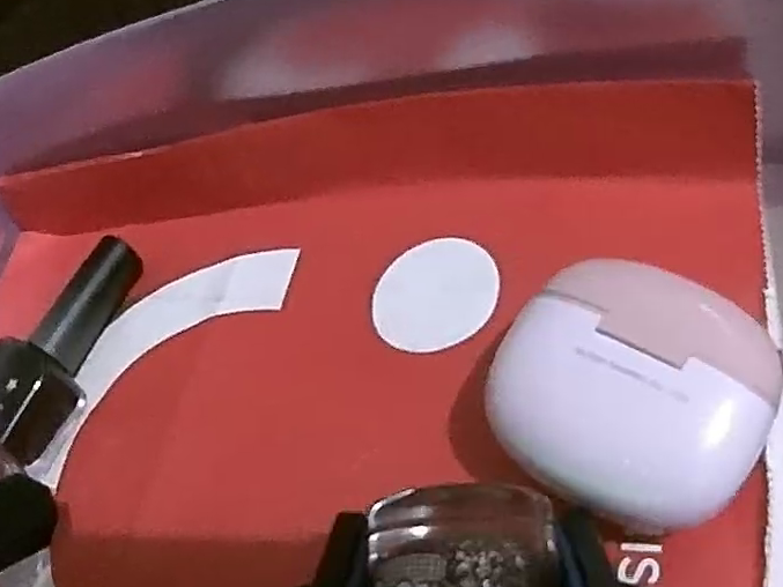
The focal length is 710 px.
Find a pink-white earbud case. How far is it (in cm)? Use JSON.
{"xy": [632, 408], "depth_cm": 11.5}
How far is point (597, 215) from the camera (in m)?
0.168
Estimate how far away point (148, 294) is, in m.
0.200
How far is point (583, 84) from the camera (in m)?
0.155
